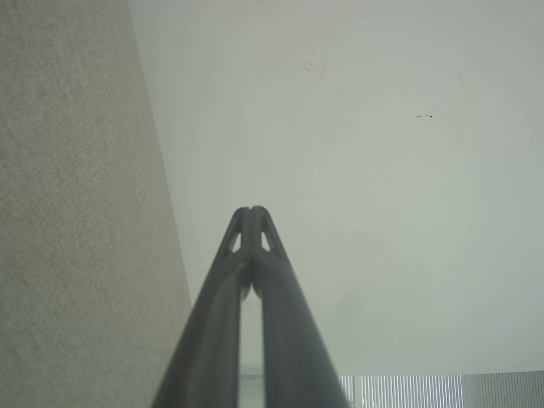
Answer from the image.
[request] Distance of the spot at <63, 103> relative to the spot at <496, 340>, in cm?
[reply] 129.8
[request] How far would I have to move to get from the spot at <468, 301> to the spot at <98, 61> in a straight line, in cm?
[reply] 115.7
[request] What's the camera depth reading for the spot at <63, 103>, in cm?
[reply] 18.6
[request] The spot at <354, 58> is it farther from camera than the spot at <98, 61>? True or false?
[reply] true
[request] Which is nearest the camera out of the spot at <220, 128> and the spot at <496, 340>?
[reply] spot at <220, 128>
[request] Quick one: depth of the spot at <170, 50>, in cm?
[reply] 48.7
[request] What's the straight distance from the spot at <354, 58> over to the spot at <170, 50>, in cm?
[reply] 34.0
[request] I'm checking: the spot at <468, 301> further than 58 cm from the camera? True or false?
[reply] true
